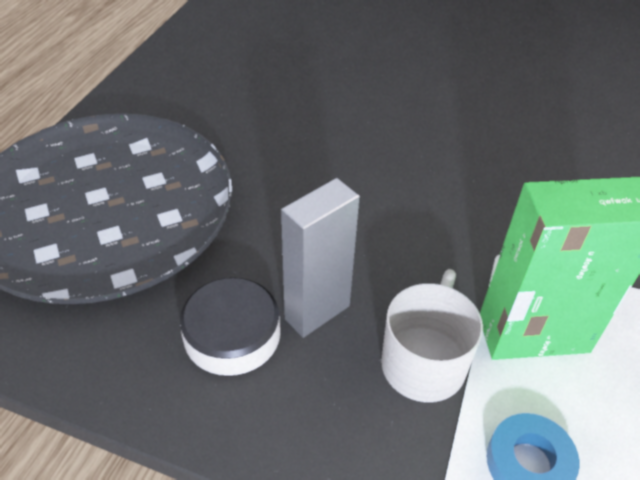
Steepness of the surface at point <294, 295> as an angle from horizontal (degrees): 90 degrees
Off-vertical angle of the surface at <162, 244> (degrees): 90 degrees
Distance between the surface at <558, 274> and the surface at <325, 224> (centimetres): 18 centimeters
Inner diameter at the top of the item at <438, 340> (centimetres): 7 centimeters
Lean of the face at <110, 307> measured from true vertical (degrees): 90 degrees
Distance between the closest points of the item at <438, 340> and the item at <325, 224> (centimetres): 5 centimeters
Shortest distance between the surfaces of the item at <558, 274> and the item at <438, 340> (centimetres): 2 centimeters
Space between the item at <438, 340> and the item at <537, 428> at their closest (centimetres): 5 centimeters
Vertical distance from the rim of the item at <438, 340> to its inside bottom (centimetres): 6 centimeters
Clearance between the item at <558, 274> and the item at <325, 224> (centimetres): 12 centimeters
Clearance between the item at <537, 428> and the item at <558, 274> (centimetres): 6 centimeters
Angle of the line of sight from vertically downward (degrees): 42 degrees
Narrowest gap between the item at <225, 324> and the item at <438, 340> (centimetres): 9 centimeters
